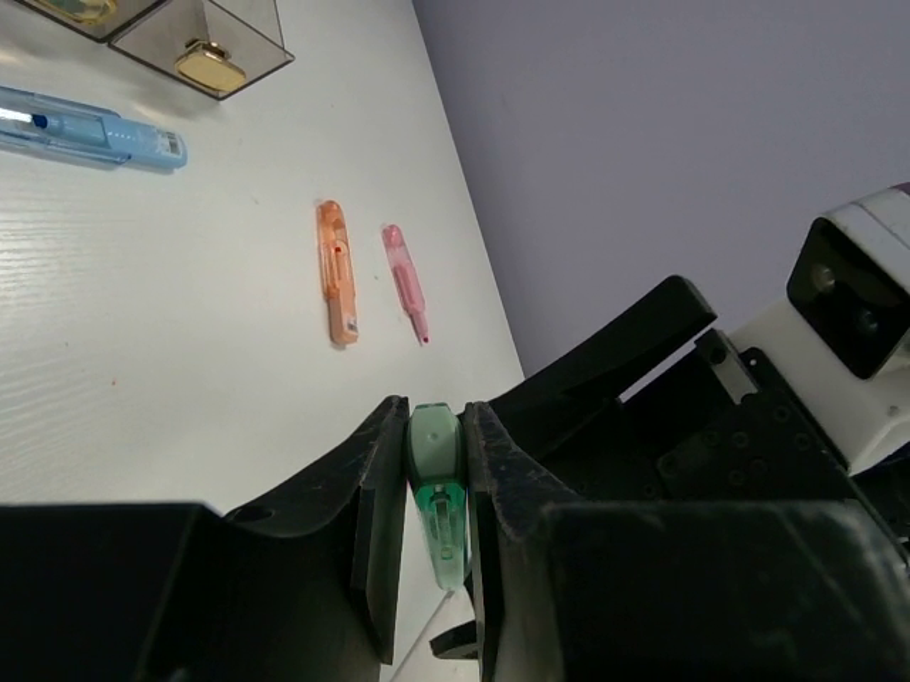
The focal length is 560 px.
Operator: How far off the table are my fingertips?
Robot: The drop is 186 mm.
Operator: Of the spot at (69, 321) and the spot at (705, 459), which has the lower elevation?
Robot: It's the spot at (69, 321).
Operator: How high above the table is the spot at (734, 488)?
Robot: Its height is 252 mm.
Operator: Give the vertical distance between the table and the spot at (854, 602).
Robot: It's 261 mm up.
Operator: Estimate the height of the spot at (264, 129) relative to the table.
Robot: It's 0 mm up.
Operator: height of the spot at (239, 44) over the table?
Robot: Its height is 54 mm.
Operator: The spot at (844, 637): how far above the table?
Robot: It's 260 mm up.
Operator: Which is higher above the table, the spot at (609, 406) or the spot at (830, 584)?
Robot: The spot at (830, 584) is higher.
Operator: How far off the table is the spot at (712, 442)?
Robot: It's 248 mm up.
